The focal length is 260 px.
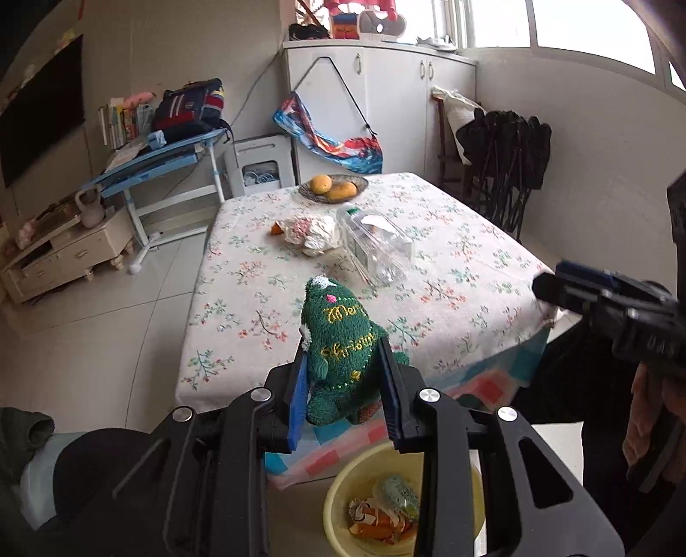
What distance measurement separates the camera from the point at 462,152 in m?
1.249

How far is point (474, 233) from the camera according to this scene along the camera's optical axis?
39.4 cm

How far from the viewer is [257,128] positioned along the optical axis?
132.2 centimetres

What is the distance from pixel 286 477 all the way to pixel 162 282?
113.5 cm

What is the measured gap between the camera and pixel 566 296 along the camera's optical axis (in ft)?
0.334

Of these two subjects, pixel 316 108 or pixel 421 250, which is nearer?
pixel 421 250

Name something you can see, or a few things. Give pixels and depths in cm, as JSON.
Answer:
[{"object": "yellow bin", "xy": [343, 492], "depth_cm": 28.1}, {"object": "bottle", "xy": [377, 248], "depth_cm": 28.1}]

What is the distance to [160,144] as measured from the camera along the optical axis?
2.702 ft

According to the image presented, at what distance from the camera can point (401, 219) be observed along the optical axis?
0.448 meters

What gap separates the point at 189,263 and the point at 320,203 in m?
0.978

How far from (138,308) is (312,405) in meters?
1.218

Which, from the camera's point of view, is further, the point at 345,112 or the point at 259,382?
the point at 345,112

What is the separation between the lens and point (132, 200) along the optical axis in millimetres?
1140

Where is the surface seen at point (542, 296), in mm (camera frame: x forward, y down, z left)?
(118, 10, -114)

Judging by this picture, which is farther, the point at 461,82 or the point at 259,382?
the point at 461,82

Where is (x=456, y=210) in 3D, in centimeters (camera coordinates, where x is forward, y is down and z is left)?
(46.5, -13.2, -22.3)

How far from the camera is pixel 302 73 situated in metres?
1.022

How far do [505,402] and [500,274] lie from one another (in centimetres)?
25.3
